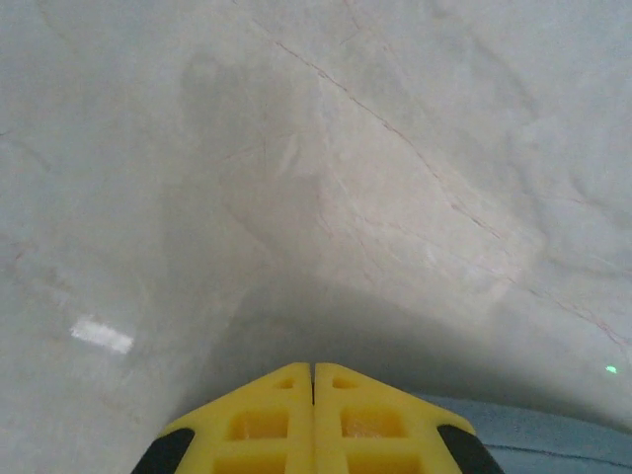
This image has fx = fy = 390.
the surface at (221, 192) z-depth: 116 mm
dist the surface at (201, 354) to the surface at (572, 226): 140 mm
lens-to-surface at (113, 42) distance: 100 mm
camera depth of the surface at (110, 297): 120 mm
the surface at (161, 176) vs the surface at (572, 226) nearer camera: the surface at (161, 176)
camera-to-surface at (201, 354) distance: 131 mm
